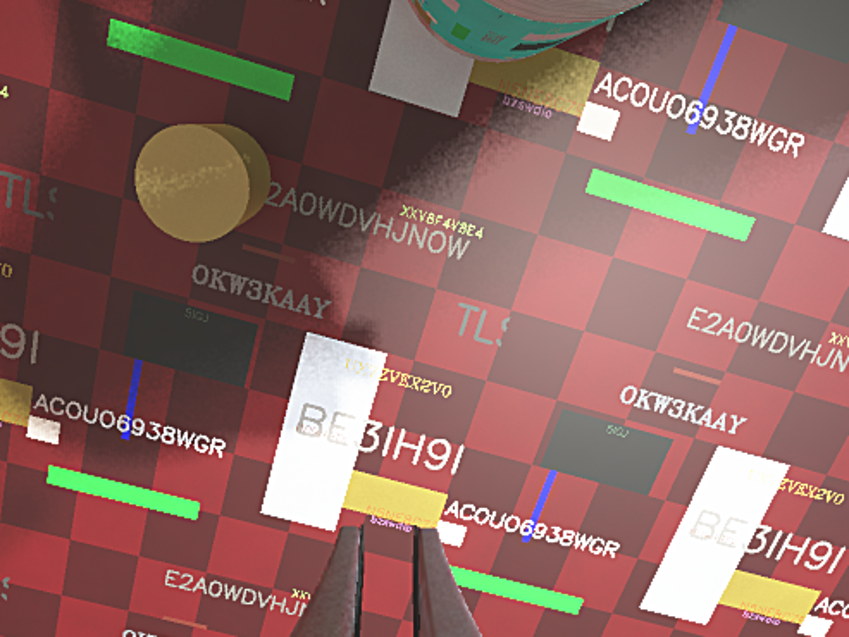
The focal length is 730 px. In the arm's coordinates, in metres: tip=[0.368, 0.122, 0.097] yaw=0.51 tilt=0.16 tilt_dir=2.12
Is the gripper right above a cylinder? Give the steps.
Cylinder: pixel (202, 179)
Spot straight below the gripper: (394, 378)
Offset right in the image ≈ -0.060 m
Offset up in the image ≈ 0.075 m
Image right, in the arm's axes = (cos(yaw), sin(yaw)) = (cos(0.51), sin(0.51)) = (0.873, 0.488)
Image up, in the arm's axes = (-sin(yaw), cos(yaw)) = (-0.488, 0.873)
Move = offset right × image right + offset up × image up = -0.060 × (0.873, 0.488) + 0.075 × (-0.488, 0.873) = (-0.089, 0.036) m
Goal = tip + move = (0.368, 0.122) + (-0.089, 0.036) = (0.279, 0.158) m
Length of the move = √((-0.089)² + 0.036²) = 0.096 m
Lined up (within 0.02 m)? 0.096 ≥ 0.02, so no
